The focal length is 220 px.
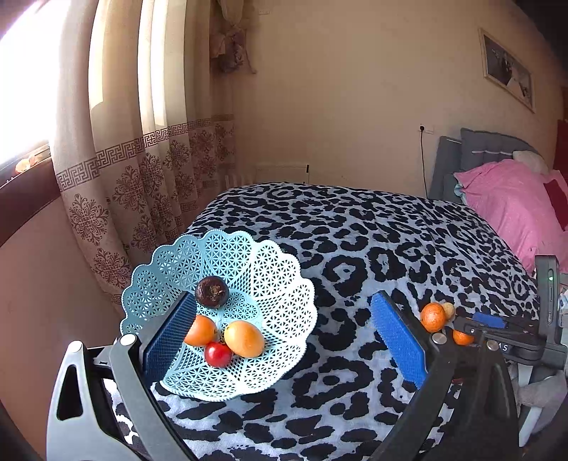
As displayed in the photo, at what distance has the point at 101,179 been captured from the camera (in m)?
0.389

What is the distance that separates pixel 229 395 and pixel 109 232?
51.8cm

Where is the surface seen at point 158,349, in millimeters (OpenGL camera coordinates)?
(-52, -49, -72)

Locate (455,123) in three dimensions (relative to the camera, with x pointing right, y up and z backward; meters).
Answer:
(1.504, 0.947, -1.264)

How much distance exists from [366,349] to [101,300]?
0.741 meters

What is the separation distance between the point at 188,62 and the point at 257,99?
72.1 cm

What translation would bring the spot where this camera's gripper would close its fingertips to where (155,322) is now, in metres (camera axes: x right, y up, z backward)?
(-0.058, -0.006, 0.049)

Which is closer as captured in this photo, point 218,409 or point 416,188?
point 218,409

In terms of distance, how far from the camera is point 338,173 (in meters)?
1.647

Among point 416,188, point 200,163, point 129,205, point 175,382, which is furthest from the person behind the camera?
point 416,188

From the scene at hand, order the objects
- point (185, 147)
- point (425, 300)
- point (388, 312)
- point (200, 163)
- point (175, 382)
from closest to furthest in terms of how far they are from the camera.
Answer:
point (388, 312) < point (175, 382) < point (425, 300) < point (185, 147) < point (200, 163)

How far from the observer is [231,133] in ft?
4.996

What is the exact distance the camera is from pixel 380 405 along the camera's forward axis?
0.513 feet

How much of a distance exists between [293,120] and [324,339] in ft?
5.157

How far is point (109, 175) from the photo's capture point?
451mm

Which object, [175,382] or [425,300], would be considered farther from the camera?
[425,300]

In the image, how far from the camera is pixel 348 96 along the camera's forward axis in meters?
1.333

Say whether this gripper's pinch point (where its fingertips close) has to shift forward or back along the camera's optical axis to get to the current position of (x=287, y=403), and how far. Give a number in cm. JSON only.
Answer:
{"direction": "forward", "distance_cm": 3.6}

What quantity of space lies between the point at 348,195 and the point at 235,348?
1.444 feet

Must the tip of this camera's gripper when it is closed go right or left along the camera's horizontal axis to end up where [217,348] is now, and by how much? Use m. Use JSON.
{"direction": "left", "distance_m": 0.066}

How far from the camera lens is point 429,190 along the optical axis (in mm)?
1579

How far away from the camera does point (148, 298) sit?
223 millimetres

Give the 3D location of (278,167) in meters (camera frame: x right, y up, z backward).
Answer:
(-0.028, 0.517, -1.672)

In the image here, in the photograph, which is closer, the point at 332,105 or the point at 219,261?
the point at 219,261

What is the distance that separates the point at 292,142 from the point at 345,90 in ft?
1.904

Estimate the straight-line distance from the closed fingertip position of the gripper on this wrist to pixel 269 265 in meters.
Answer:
0.157

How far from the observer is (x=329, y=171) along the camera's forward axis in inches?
64.94
